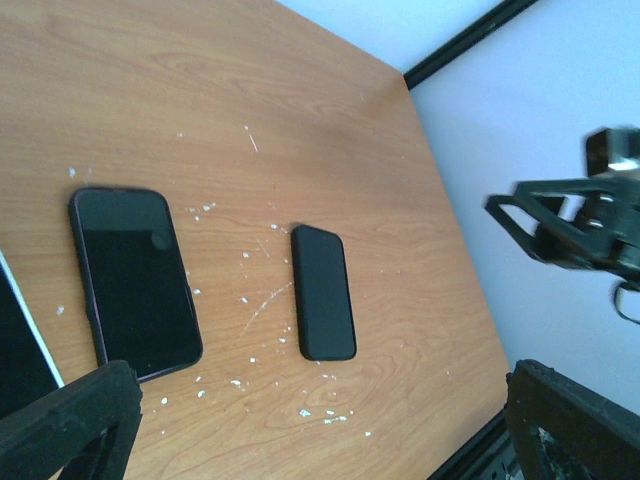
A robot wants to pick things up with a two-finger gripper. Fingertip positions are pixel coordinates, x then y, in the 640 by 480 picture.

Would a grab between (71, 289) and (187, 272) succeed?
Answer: Yes

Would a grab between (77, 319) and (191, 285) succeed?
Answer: Yes

